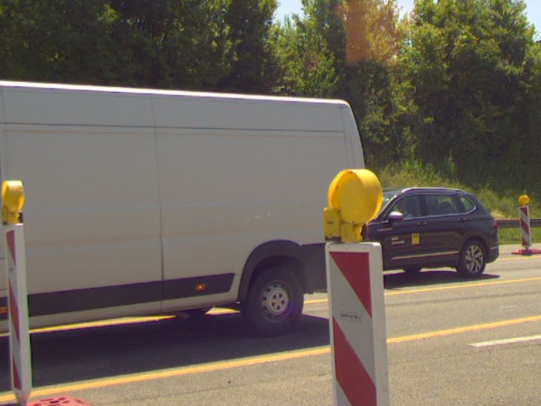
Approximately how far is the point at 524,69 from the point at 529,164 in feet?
14.2

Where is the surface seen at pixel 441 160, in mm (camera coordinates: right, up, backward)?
(7600, 1811, -33666)

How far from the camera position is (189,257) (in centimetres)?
759

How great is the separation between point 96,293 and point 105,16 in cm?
2030

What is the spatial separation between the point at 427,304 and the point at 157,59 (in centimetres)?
1924

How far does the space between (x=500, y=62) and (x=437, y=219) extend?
23831 mm

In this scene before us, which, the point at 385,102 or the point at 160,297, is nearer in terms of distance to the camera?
the point at 160,297

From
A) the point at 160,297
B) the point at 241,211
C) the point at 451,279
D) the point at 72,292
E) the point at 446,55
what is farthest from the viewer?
the point at 446,55

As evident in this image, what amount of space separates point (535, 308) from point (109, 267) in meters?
5.60

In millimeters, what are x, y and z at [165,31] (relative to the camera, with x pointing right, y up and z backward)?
(-4050, 6388, -29535)

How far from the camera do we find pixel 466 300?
1067 centimetres

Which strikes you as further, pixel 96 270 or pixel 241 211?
pixel 241 211

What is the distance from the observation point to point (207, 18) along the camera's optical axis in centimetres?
2923

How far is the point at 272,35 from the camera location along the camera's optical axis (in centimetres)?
3213

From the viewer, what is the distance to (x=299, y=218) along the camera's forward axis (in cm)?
834

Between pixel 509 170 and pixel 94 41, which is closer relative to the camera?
pixel 94 41

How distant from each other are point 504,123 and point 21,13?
21328mm

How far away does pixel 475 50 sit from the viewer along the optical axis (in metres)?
35.9

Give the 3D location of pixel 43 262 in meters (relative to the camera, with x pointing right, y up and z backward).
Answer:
(-1.97, -0.49, -6.75)

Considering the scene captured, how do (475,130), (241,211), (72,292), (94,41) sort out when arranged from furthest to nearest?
1. (475,130)
2. (94,41)
3. (241,211)
4. (72,292)

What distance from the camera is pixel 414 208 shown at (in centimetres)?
1385

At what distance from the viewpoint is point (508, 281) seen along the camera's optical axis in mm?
13032

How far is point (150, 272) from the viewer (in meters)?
7.36
